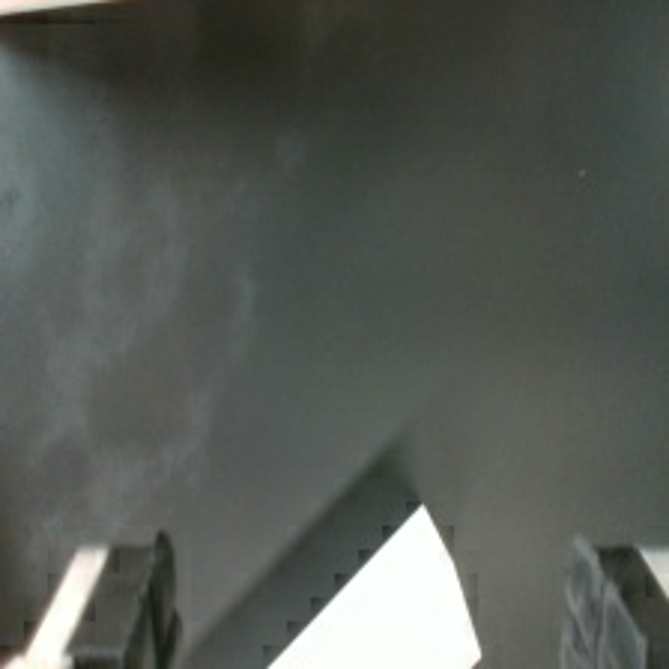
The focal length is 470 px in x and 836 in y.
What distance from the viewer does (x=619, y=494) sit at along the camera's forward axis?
7.27 inches

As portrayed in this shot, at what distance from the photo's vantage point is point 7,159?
0.478 feet

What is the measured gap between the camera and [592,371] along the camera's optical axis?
17.9 cm

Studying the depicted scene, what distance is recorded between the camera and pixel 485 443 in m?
0.175

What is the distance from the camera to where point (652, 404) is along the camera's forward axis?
183 millimetres

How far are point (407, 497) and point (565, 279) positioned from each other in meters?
0.074

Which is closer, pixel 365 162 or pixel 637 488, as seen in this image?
pixel 365 162

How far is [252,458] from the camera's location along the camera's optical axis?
0.164 metres

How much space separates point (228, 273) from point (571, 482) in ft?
0.445

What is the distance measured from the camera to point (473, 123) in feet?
0.542

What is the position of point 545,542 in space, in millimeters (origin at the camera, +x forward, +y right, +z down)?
(182, 79, 46)

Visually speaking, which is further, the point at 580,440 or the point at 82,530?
the point at 580,440

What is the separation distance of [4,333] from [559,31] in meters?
0.194

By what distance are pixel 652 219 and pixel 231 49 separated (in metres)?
0.156

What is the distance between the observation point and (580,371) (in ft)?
0.585

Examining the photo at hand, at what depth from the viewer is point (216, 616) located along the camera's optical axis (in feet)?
0.547

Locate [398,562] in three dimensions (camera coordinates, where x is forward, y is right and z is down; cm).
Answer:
(17.2, 2.2, 4.8)

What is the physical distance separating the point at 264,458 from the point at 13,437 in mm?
80

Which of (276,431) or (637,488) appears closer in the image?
(276,431)

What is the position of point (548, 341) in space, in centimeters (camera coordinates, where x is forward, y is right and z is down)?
(17.6, 7.7, 0.3)

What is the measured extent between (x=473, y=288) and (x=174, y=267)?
103mm
